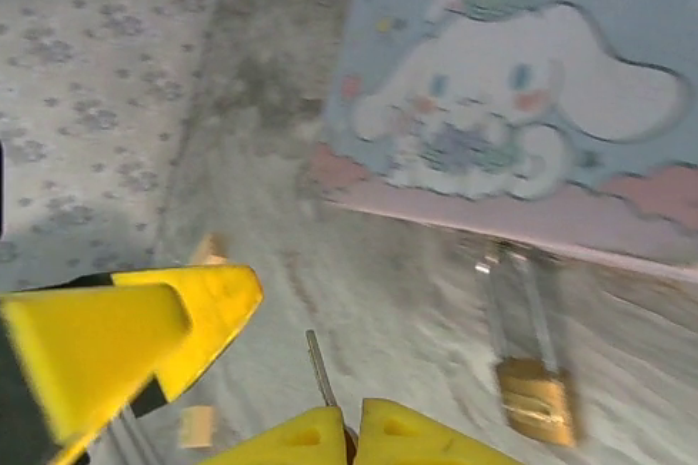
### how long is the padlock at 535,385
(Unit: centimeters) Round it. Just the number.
8

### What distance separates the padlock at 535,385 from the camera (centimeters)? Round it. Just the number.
19

